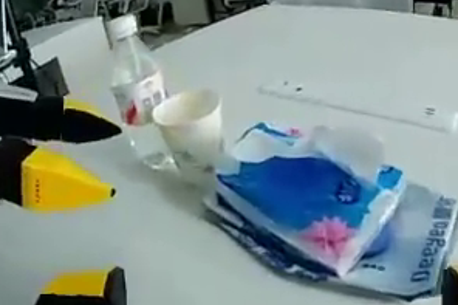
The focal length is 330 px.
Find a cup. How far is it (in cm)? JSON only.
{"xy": [189, 143], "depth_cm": 31.1}
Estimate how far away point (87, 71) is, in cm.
187.5
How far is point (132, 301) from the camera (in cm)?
22.0
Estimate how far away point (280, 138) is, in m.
0.267
